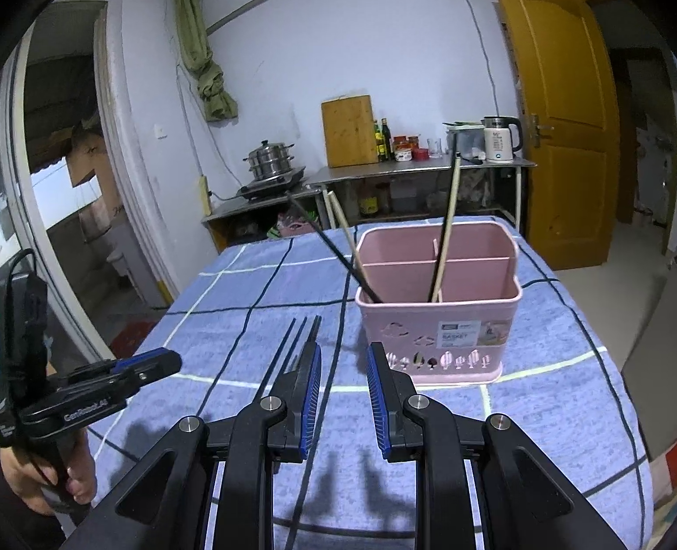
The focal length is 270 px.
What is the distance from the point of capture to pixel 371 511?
0.510ft

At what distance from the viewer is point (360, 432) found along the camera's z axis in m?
0.227

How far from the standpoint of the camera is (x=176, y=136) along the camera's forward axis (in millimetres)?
1172

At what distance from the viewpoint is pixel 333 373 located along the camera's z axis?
300 millimetres

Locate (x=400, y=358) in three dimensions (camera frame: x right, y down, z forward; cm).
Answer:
(6.1, 8.2, 25.2)

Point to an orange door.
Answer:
(563, 134)

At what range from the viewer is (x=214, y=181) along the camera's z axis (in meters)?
1.503

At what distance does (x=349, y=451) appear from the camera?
8.33 inches

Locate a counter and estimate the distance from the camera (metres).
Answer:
(414, 169), 1.152 metres

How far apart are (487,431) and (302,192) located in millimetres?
1311

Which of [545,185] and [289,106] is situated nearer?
[545,185]

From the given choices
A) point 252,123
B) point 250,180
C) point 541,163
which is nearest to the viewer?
point 541,163

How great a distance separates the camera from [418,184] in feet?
4.980

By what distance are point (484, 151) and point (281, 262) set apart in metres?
1.232

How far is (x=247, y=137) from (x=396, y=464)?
190.9 cm

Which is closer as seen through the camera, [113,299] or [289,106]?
[289,106]

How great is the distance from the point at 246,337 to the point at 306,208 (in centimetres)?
109.2

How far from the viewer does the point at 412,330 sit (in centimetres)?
22.7

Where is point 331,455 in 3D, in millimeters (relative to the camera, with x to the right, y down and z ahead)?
(-7, 167, 211)
